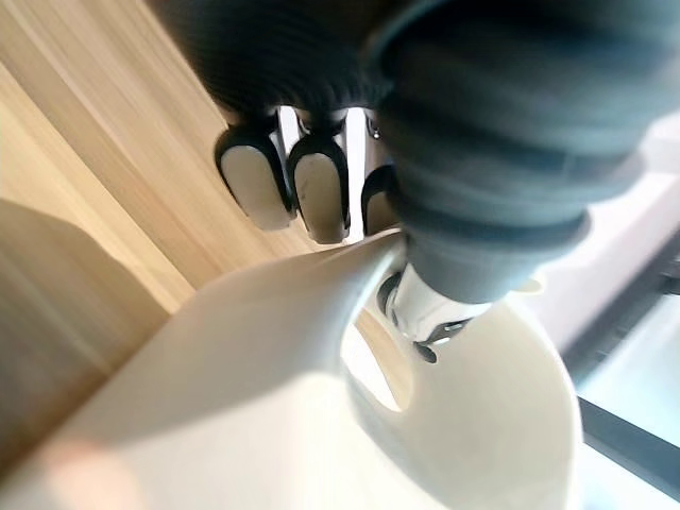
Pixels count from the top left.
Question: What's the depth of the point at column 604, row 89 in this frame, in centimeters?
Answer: Its depth is about 4.1 centimeters.

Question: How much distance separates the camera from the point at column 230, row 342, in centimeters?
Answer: About 11.2 centimeters.

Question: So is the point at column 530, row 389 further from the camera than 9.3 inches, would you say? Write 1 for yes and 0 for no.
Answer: 0

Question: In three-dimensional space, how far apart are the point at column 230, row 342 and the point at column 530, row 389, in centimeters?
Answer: The distance is about 10.1 centimeters.

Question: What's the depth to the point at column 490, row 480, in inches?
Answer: Its depth is about 4.8 inches.

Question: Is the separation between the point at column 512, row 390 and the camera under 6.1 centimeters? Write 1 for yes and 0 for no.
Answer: 0

